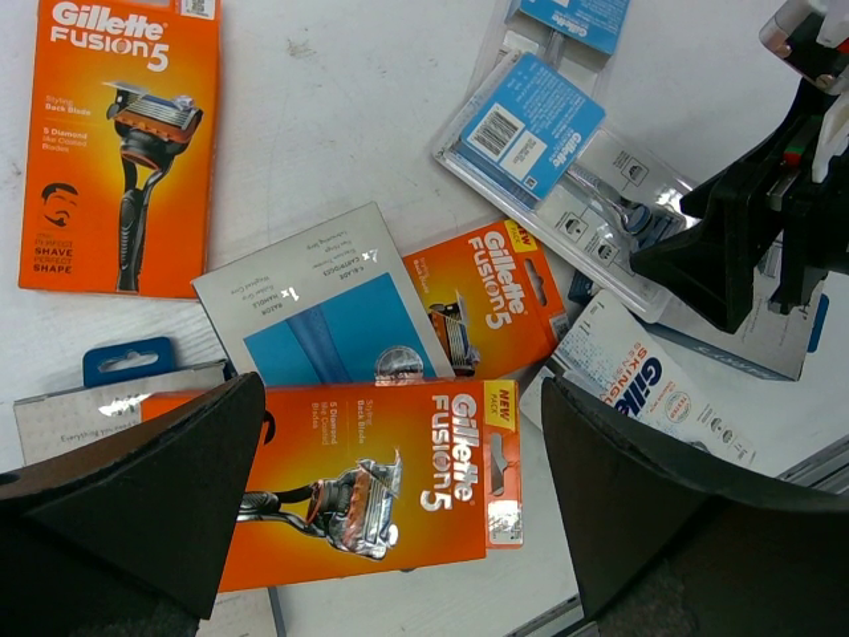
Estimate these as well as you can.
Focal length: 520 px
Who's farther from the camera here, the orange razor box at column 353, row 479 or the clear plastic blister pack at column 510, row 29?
clear plastic blister pack
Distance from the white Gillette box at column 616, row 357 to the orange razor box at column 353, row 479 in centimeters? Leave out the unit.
20.1
